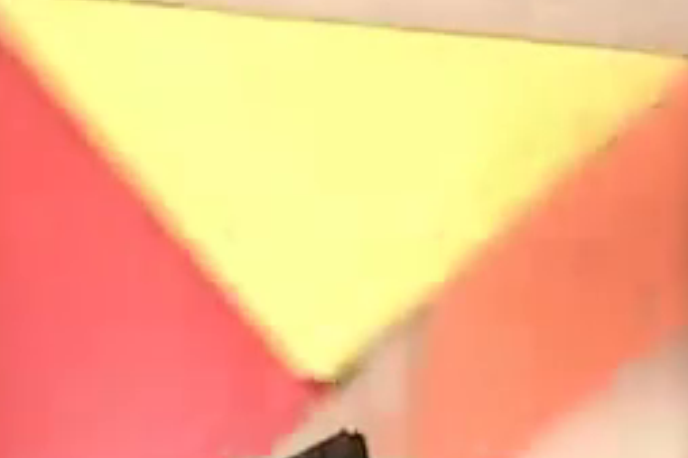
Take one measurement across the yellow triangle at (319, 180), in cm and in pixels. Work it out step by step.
Real span ≈ 4.7 cm
Edge pixels: (300, 370), (335, 25)
Apparent span = √((335 − 300)² + (370 − 25)²) = 347 px
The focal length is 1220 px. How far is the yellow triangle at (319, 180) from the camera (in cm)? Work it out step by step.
Distance from the camera = focal length × real span / apparent span = 1220 × 4.7 / 347 = 16.5 cm
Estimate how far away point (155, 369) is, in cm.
17.0
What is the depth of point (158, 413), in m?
0.17
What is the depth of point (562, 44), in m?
0.17
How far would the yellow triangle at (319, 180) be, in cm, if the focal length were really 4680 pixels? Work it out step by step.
Distance from the camera = focal length × real span / apparent span = 4680 × 4.7 / 347 = 63.4 cm
